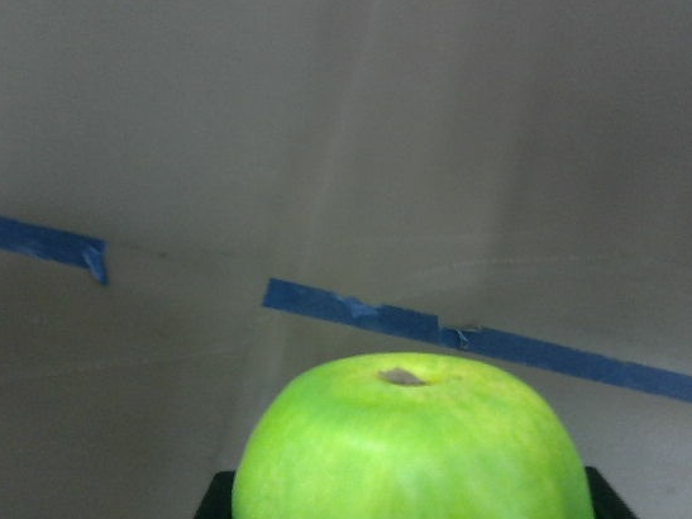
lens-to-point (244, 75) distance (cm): 18
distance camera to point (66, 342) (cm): 19
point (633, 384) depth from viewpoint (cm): 21
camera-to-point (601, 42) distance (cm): 20
